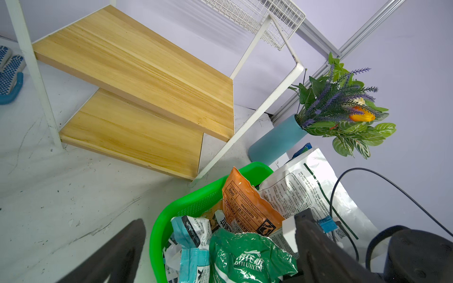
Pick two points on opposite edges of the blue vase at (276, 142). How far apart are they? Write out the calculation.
Real size: about 8.4 cm
Edges: (268, 132), (284, 152)
Size in the image = sqrt((284 - 268)^2 + (152 - 132)^2) = 26 px
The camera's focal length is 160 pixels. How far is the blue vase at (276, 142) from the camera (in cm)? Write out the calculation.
Depth = focal length * real size / size in the image = 160 * 8.4 / 26 = 51.7 cm
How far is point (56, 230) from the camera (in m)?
0.26
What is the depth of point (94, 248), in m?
0.27
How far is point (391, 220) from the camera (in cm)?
52.7
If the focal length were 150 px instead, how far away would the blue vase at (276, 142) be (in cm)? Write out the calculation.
Depth = focal length * real size / size in the image = 150 * 8.4 / 26 = 48.5 cm
